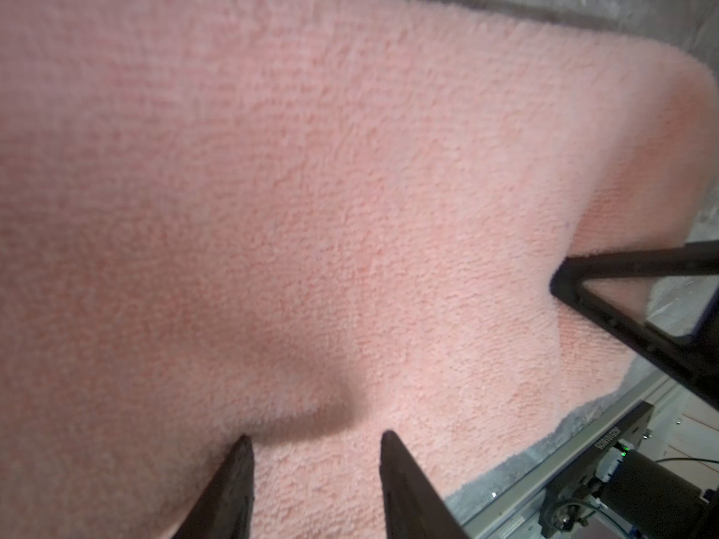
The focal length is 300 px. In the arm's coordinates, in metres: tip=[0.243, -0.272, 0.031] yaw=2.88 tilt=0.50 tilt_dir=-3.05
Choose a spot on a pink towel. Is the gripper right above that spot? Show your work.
Pink towel: pixel (240, 216)
Spot straight below the gripper: (302, 433)
Error right in the image ≈ -0.017 m
Error up in the image ≈ 0.068 m
Image right, in the arm's axes = (cos(yaw), sin(yaw)) = (cos(2.88), sin(2.88)) = (-0.966, 0.259)
Image up, in the arm's axes = (-sin(yaw), cos(yaw)) = (-0.259, -0.966)
Move = error right × image right + error up × image up = -0.017 × (-0.966, 0.259) + 0.068 × (-0.259, -0.966) = (-0.001, -0.070) m
New position = tip + move = (0.243, -0.272) + (-0.001, -0.070) = (0.242, -0.342) m
Distance to move = √((-0.001)² + (-0.070)²) = 0.070 m
Lined up (within 0.02 m)? 0.070 ≥ 0.02, so no
